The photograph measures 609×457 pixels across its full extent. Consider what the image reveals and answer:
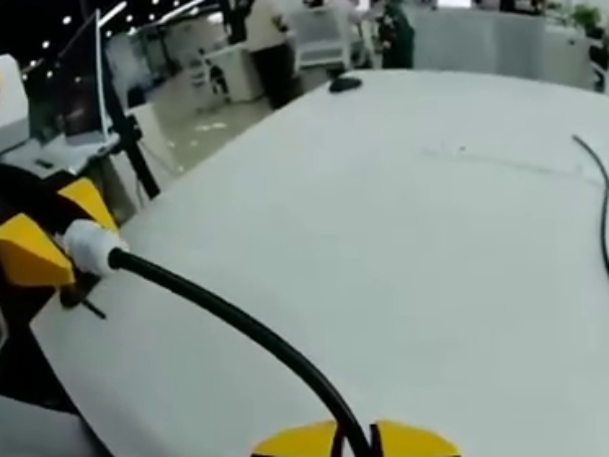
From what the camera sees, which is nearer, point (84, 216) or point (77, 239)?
point (77, 239)

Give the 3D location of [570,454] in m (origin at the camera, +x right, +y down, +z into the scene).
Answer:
(0.183, 0.157, 0.148)

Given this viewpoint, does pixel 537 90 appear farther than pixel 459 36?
No

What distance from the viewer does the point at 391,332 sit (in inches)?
11.18

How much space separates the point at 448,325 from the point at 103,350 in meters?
0.379

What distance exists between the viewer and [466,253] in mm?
334

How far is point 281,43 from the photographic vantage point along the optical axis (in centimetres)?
312.8

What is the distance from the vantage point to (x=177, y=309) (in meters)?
0.372

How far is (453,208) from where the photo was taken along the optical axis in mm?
402

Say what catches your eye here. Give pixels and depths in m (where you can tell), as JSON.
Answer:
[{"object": "cable", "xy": [240, 327]}, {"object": "gland", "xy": [88, 248], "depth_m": 0.117}]

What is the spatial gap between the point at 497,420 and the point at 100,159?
25.73 inches

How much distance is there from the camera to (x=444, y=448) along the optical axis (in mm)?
73

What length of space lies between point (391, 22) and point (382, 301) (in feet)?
8.363

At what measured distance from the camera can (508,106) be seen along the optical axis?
2.142 ft

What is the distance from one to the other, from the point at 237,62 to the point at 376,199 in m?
3.921

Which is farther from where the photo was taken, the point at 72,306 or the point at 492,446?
the point at 72,306

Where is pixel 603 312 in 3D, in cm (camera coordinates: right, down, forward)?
(27.7, 7.4, 22.6)

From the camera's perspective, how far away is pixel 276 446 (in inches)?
3.12
